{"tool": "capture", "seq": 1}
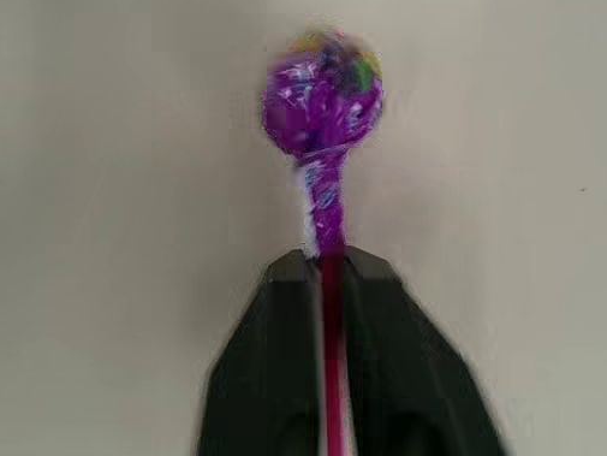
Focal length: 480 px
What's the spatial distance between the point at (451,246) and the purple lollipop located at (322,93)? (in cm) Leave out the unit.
4.8
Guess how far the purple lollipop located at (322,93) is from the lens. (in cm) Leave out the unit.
8.6
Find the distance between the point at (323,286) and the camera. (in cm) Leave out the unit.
9.4
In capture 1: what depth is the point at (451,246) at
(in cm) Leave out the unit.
10.9
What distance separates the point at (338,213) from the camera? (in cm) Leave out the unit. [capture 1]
9.5
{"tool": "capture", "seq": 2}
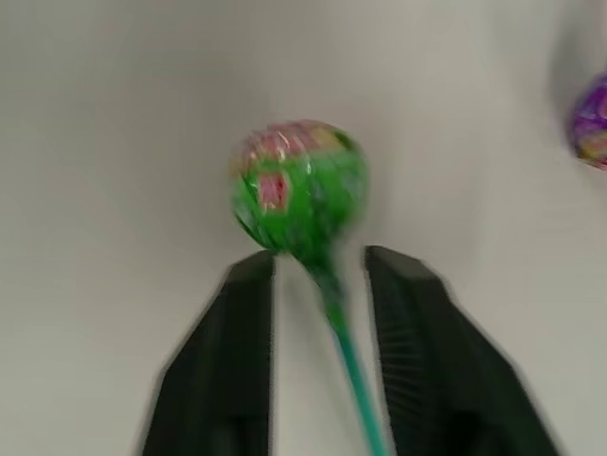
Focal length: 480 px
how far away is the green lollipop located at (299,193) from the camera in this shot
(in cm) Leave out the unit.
9.2
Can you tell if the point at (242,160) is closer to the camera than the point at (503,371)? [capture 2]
no
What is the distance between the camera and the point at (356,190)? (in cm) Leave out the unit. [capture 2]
9.9
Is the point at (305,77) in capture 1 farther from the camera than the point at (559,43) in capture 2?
no
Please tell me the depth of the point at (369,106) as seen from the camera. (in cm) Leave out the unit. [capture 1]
8.9
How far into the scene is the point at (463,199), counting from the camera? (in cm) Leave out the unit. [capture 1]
11.1
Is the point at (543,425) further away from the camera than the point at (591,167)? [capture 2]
no
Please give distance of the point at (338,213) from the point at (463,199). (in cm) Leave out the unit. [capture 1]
3.5
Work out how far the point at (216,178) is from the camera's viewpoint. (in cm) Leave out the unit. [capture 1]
9.9
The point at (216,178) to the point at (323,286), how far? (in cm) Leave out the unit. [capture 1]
3.2
